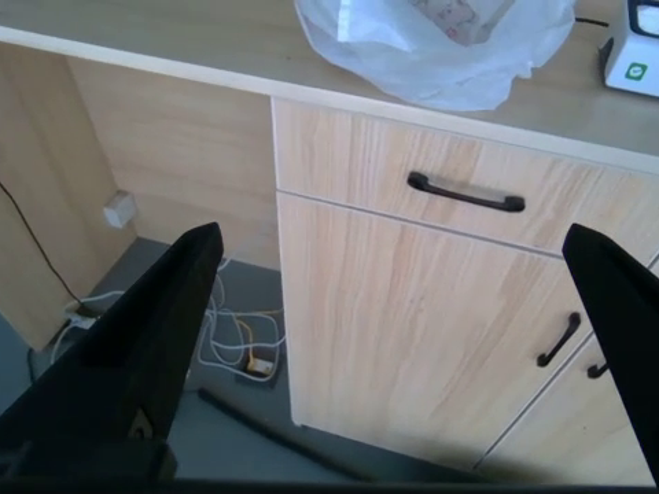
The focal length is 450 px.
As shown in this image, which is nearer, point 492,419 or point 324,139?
point 324,139

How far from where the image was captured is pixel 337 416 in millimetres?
1031

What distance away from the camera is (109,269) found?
1478 millimetres

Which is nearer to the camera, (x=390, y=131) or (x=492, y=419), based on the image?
(x=390, y=131)

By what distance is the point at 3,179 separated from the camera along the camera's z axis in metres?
1.08

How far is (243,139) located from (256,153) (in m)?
0.04

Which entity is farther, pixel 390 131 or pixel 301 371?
pixel 301 371

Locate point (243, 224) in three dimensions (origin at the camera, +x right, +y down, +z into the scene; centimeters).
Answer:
(-24.7, -6.6, 136.9)

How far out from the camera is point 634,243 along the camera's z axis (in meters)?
0.48

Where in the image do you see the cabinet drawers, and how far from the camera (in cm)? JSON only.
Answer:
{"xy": [335, 157], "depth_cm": 52.0}

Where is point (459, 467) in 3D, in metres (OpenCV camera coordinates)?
(0.306, 0.517, 1.042)

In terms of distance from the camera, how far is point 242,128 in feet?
3.67

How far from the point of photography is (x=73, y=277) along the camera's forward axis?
1.35 m

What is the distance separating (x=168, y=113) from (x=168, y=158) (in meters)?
0.15

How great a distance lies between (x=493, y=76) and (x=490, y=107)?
31mm

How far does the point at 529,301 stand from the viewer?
58.5 centimetres

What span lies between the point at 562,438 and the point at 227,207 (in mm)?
1010

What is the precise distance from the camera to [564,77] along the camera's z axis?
507 mm
